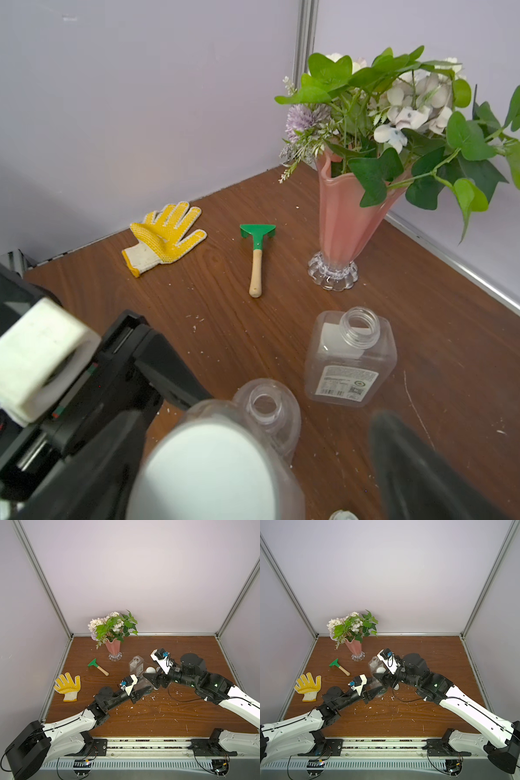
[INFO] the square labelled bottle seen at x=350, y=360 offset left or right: 115mm to the right
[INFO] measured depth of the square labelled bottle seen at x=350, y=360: 322mm
